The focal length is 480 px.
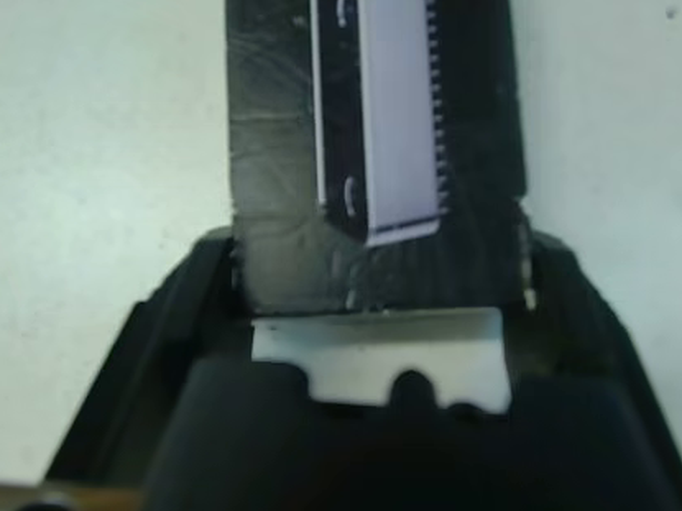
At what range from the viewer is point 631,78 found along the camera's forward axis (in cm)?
11.9

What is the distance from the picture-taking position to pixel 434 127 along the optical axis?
0.09 meters

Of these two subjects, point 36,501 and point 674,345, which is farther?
point 674,345

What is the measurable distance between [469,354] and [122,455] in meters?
0.08

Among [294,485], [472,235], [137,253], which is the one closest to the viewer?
[294,485]

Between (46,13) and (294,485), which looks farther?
(46,13)

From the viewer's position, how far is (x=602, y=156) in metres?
0.12

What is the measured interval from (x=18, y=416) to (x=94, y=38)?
0.279 ft

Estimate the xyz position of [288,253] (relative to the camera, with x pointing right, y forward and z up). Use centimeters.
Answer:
(-1.0, 9.2, 0.0)

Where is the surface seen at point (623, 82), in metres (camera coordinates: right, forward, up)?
(0.071, 0.118, 0.043)

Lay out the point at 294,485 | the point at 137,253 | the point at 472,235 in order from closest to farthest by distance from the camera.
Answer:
the point at 294,485 < the point at 472,235 < the point at 137,253

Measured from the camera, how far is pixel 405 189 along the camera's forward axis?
9.1 centimetres

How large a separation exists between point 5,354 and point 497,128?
0.11 metres

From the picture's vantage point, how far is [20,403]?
10.5 centimetres

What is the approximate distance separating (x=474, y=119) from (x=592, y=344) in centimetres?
4.7

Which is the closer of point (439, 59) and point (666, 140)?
point (439, 59)

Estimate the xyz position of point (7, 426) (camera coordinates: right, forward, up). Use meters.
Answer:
(-0.070, 0.105, -0.036)

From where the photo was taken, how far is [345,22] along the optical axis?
96mm

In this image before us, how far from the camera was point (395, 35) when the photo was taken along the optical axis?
9.5 centimetres

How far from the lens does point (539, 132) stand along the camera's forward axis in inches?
4.56

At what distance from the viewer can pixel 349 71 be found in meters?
0.10

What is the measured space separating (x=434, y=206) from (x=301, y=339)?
4.4cm
